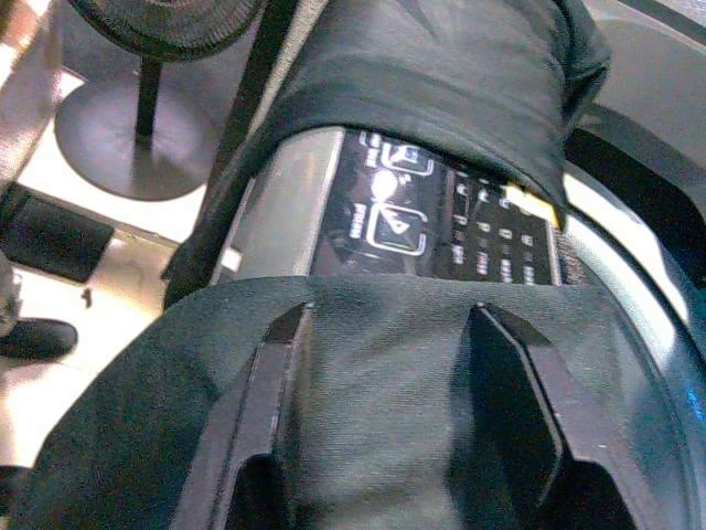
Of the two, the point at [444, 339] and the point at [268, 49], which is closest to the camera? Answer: Closer: the point at [444, 339]
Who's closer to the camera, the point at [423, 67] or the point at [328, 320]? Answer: I'd say the point at [328, 320].
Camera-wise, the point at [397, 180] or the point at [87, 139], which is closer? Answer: Looks like the point at [397, 180].
